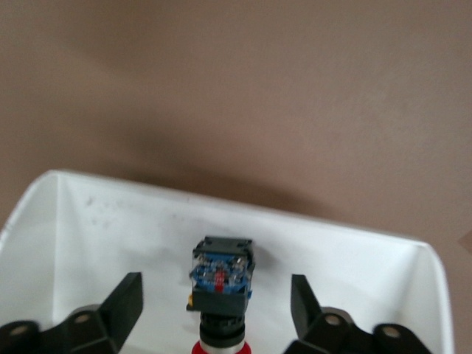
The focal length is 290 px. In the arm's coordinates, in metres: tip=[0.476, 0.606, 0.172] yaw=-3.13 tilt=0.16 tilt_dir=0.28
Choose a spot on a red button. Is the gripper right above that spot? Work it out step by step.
Red button: at (221, 285)
Going straight down, the gripper lands at: (222, 272)
Gap right in the image ≈ 0.000 m
Gap up in the image ≈ -0.006 m
Image right, in the arm's axes = (cos(yaw), sin(yaw)) = (cos(-3.13), sin(-3.13)) = (-1.000, -0.012)
Image up, in the arm's axes = (-sin(yaw), cos(yaw)) = (0.012, -1.000)
Move = gap right · image right + gap up · image up = 0.000 · (-1.000, -0.012) + (-0.006) · (0.012, -1.000) = (0.000, 0.006) m
Goal = tip + move = (0.476, 0.606) + (0.000, 0.006) = (0.476, 0.612) m
Distance to move = √(0.000² + 0.006²) = 0.006 m
Lined up (within 0.02 m)? 0.006 < 0.02, so yes
